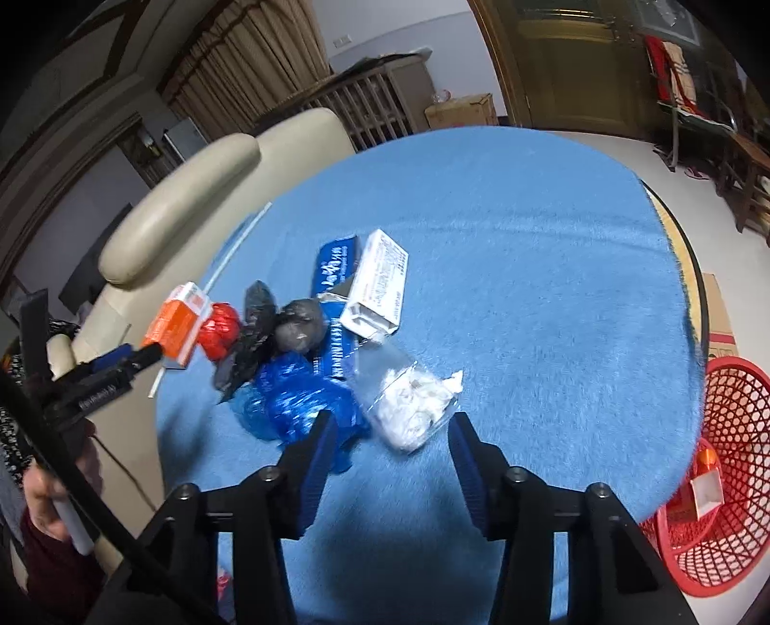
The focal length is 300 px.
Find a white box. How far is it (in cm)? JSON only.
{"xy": [373, 309], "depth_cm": 25.2}
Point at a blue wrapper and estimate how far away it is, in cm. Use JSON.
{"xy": [335, 261], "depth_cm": 30.5}
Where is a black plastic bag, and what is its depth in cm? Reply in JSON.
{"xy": [252, 348], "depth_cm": 21.8}
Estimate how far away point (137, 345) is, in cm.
50.6
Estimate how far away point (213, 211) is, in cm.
59.9
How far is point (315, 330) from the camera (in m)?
0.24
